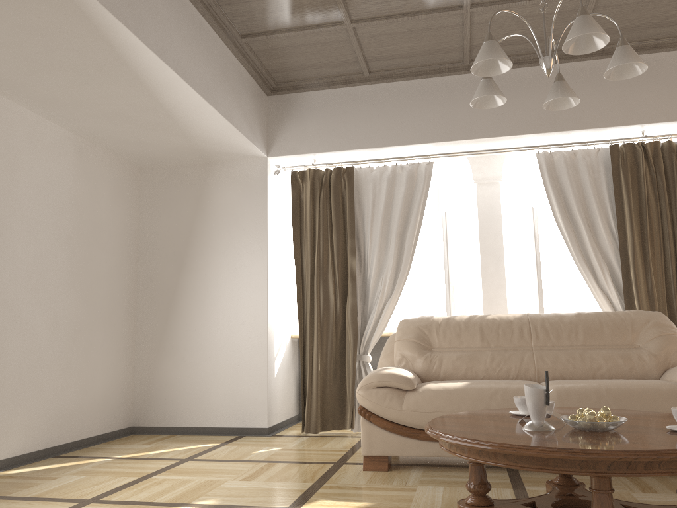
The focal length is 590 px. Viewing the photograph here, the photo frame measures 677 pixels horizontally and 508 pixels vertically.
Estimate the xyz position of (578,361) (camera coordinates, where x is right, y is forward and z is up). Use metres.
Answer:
(1.49, 3.63, -0.67)

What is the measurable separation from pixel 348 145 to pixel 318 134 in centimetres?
28

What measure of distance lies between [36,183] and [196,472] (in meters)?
2.20

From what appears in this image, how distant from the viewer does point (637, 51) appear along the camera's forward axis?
4.44 m

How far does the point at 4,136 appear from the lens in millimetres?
3701

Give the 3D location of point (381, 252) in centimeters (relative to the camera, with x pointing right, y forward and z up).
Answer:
(36, 488, 1)

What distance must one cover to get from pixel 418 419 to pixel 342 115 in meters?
2.70

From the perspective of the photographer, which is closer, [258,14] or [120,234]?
[258,14]

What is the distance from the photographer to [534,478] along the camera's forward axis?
3.06 m

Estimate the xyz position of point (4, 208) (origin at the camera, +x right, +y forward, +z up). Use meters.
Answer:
(-2.09, 3.68, 0.28)

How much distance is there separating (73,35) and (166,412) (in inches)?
121

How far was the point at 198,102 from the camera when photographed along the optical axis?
3863 millimetres

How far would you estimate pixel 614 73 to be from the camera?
2.50 metres

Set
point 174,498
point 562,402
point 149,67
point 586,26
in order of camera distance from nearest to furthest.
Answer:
point 586,26 → point 174,498 → point 562,402 → point 149,67

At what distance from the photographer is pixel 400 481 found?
10.00 ft

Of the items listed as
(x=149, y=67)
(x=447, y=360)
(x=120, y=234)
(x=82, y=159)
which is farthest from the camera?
(x=120, y=234)

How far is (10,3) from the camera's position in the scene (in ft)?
8.89

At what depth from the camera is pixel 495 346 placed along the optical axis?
3.83 m

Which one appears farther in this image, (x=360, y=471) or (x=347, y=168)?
(x=347, y=168)

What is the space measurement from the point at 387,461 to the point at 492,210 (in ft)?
8.46

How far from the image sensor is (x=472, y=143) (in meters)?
4.78

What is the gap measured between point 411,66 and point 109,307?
3.10 metres
